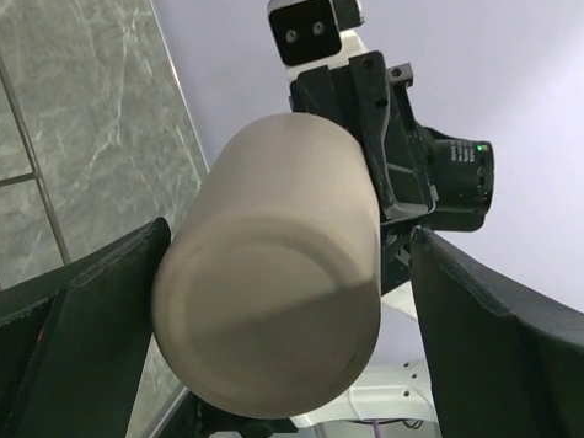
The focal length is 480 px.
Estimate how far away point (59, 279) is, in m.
0.10
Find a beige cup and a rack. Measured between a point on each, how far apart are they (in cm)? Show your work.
Beige cup: pixel (267, 297), depth ≈ 11.9 cm
Rack: pixel (35, 177), depth ≈ 48.5 cm
Offset across the image ≈ 26.9 cm
Depth offset = 48.5 - 11.9 = 36.6 cm
Total distance = √(offset across the image² + depth offset²) = √(26.9² + 36.6²) = 45.4 cm
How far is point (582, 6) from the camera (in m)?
0.65
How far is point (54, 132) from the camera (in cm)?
52.0
